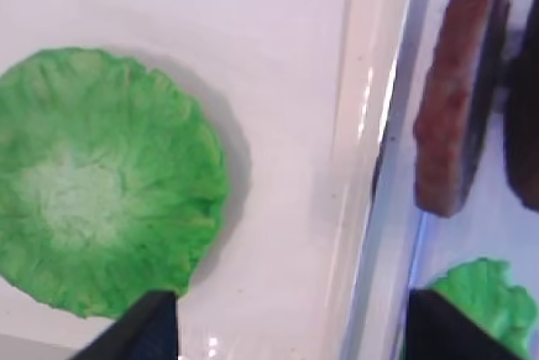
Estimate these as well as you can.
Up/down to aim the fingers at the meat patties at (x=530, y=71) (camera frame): up
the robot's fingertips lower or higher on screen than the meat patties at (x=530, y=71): lower
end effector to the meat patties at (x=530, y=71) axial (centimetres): 10.7
